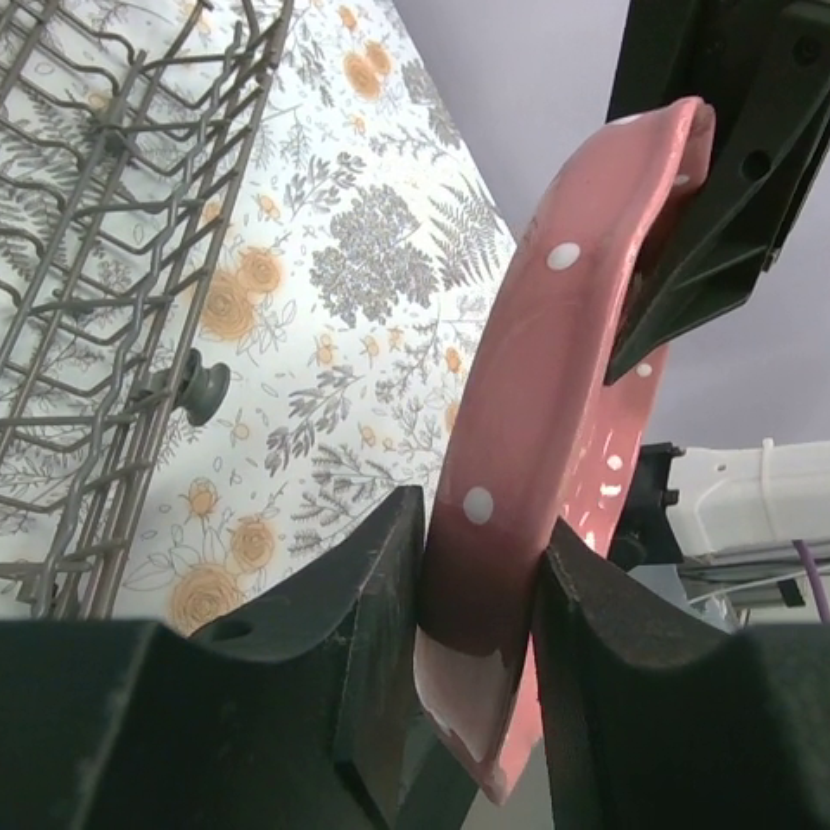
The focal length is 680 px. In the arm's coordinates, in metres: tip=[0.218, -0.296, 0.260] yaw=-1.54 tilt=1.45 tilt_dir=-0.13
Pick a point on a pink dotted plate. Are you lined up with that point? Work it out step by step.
Pink dotted plate: at (545, 440)
Going straight down, the gripper lands at: (23, 629)
Error right in the image ≈ -0.024 m (measured parallel to the ground, though from here the point appears right of the landing spot)
Error up in the image ≈ -0.005 m (measured parallel to the ground, though from here the point appears above the landing spot)
Image right, in the arm's axes = (cos(yaw), sin(yaw)) = (cos(-1.54), sin(-1.54)) = (0.031, -1.000)
Image up, in the arm's axes = (-sin(yaw), cos(yaw)) = (1.000, 0.031)
Move = error right · image right + error up · image up = -0.024 · (0.031, -1.000) + (-0.005) · (1.000, 0.031) = (-0.006, 0.024) m
Goal = tip + move = (0.218, -0.296) + (-0.006, 0.024) = (0.212, -0.272) m
Length of the move = √((-0.006)² + 0.024²) = 0.025 m
Lined up (within 0.02 m)? 0.025 ≥ 0.02, so no
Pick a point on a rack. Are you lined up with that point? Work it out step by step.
Rack: at (87, 147)
Going straight down, the gripper lands at: (23, 629)
Error right in the image ≈ -0.046 m (measured parallel to the ground, though from here the point appears right of the landing spot)
Error up in the image ≈ 0.238 m
Image right, in the arm's axes = (cos(yaw), sin(yaw)) = (cos(-1.54), sin(-1.54)) = (0.031, -1.000)
Image up, in the arm's axes = (-sin(yaw), cos(yaw)) = (1.000, 0.031)
Move = error right · image right + error up · image up = -0.046 · (0.031, -1.000) + 0.238 · (1.000, 0.031) = (0.237, 0.053) m
Goal = tip + move = (0.218, -0.296) + (0.237, 0.053) = (0.455, -0.243) m
Length of the move = √(0.237² + 0.053²) = 0.243 m
Lined up (within 0.02 m)? 0.243 ≥ 0.02, so no
